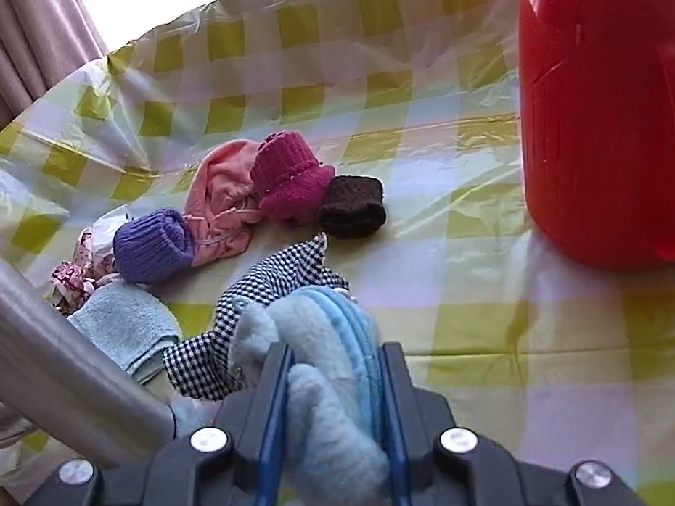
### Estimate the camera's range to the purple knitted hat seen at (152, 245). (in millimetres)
334 mm

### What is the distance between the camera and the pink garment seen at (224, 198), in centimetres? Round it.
38 cm

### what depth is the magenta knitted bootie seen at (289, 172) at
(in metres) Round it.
0.34 m

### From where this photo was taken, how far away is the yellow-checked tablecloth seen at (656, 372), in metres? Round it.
0.18 m

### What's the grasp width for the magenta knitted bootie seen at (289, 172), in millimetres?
62 mm

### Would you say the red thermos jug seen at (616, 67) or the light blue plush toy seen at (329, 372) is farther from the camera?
The red thermos jug

